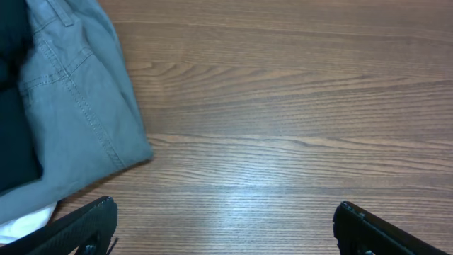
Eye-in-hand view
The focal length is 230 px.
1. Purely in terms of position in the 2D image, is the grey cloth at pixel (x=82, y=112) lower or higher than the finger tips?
higher
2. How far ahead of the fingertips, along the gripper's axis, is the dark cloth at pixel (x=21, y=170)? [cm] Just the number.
10.4
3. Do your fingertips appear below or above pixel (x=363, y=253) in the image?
above
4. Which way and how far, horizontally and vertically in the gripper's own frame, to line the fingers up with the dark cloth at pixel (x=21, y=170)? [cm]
left 19.4 and down 5.8
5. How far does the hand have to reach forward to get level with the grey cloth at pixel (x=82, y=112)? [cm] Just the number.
16.4
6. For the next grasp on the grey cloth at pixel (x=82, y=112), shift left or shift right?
left
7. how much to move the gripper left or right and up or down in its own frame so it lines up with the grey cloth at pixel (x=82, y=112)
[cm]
left 16.0 and down 2.4
